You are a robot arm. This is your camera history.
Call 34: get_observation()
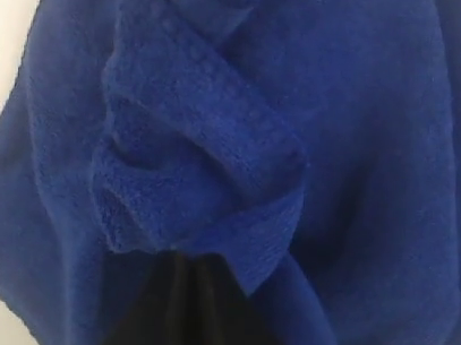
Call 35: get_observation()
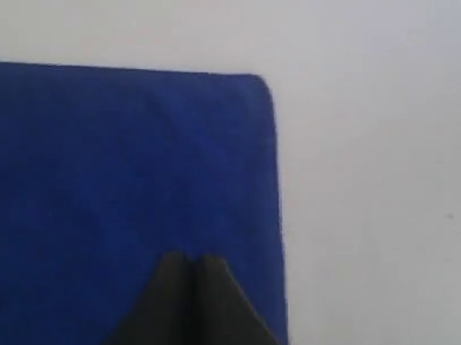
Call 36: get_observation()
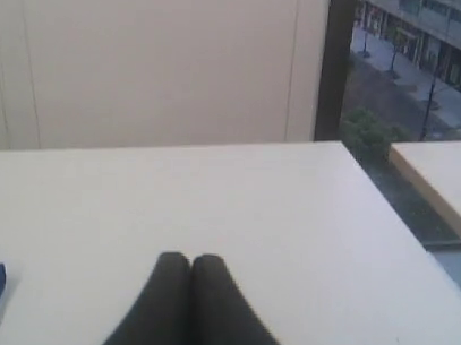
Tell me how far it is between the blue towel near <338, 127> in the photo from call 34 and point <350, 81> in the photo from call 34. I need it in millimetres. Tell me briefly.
Roughly 15 mm.
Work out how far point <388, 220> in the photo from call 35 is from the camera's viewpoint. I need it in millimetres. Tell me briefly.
276 mm from the camera.
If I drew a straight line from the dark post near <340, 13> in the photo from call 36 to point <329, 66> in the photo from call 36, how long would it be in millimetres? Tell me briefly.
Around 92 mm.
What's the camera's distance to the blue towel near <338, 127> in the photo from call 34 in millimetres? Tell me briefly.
Depth: 178 mm.
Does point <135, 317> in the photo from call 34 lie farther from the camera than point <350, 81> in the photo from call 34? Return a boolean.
False
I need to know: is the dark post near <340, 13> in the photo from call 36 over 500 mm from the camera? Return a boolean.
True
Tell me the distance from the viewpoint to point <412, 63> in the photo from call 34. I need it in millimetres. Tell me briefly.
176 mm, roughly.
